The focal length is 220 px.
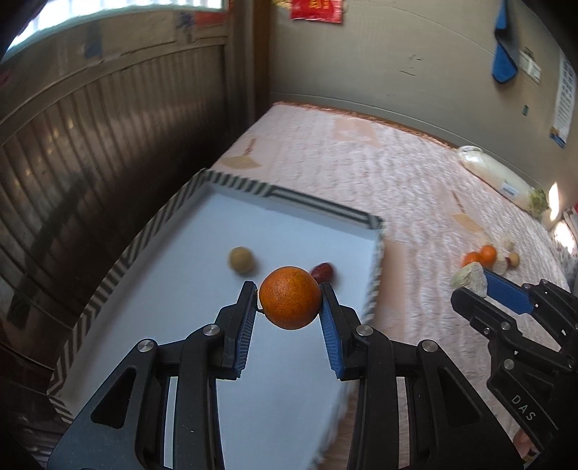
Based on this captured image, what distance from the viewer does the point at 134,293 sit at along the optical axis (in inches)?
7.32

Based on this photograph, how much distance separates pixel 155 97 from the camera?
0.913ft

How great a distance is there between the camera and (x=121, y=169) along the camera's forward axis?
26.1 centimetres

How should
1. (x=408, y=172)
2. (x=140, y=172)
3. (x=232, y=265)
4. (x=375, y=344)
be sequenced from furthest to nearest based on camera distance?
(x=408, y=172)
(x=140, y=172)
(x=232, y=265)
(x=375, y=344)

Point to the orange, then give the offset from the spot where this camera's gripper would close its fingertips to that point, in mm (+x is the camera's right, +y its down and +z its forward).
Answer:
(290, 303), offset (2, -5, -33)

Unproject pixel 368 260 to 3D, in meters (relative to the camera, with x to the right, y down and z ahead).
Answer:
(0.088, 0.026, 0.225)

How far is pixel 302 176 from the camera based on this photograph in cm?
31.9

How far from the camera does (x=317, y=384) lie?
0.485 ft

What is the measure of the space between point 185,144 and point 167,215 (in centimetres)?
27.2

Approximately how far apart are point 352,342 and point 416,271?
0.19m

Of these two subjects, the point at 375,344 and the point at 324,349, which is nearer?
the point at 375,344

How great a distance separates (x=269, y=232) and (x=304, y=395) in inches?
6.62

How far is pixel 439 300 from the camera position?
0.20 m

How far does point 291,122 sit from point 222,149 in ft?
0.76

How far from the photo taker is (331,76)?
1.966 ft

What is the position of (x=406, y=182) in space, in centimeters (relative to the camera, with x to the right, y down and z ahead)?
(20.6, -9.2, 33.2)

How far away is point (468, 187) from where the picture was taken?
351 millimetres

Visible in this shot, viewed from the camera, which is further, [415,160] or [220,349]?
[415,160]

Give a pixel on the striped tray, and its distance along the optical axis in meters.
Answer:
(119,268), 0.171 meters
